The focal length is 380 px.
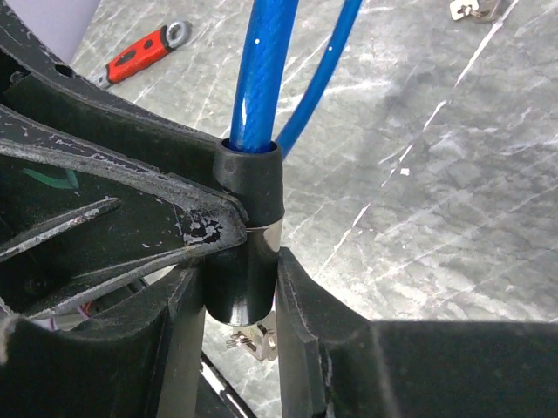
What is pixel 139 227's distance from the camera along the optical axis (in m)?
0.11

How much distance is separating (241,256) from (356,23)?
305mm

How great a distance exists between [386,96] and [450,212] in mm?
110

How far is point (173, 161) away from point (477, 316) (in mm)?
251

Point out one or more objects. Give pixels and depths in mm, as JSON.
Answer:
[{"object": "black cylindrical lock barrel", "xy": [241, 278], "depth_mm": 121}]

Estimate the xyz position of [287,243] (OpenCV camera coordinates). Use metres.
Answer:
(0.007, 0.032, 0.353)

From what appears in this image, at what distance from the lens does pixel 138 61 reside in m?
0.46

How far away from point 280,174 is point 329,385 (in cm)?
7.6

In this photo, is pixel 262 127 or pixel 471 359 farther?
pixel 262 127

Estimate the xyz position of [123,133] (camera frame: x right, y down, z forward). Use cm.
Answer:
(-5.1, -2.5, 12.2)

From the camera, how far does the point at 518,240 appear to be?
0.27 metres

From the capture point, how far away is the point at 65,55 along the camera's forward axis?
55.9cm

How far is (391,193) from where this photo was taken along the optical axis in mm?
315

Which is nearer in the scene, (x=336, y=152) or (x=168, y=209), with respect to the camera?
(x=168, y=209)

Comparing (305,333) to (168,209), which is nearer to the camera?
(305,333)

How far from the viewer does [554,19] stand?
27.8 cm

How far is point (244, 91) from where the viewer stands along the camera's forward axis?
105 millimetres

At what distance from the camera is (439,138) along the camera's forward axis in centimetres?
30.3
